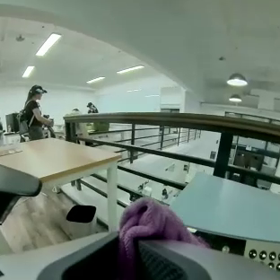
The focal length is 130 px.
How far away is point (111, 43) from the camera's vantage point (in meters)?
1.981

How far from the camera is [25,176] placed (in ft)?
0.406

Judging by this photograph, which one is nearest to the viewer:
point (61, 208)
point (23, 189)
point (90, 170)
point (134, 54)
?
point (23, 189)

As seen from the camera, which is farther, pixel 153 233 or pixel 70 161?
pixel 70 161

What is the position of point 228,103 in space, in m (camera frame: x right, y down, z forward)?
(4.345, -1.909, 6.213)

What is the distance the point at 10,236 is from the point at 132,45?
311.7cm

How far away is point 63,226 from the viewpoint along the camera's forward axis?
3.349 feet

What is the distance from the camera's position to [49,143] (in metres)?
1.152

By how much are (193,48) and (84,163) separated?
3.979 meters

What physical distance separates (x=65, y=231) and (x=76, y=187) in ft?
2.151

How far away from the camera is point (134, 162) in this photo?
2.819 m

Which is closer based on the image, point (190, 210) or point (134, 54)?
point (190, 210)

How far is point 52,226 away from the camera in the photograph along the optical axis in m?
1.001

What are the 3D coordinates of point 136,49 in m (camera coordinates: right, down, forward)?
(-0.032, -1.626, 2.291)

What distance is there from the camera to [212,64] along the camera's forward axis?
3.849 metres

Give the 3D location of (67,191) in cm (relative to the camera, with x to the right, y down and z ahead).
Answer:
(-91.5, 63.1, 147.8)

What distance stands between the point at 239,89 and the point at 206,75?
167.1 cm

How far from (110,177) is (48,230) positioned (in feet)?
3.033

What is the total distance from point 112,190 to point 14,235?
1154 mm

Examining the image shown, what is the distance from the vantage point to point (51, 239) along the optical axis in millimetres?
856

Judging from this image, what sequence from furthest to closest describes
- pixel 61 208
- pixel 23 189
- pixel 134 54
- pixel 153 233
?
pixel 134 54 > pixel 61 208 > pixel 23 189 > pixel 153 233

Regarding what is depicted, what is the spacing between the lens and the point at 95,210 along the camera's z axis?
0.963 m

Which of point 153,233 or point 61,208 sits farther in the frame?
point 61,208
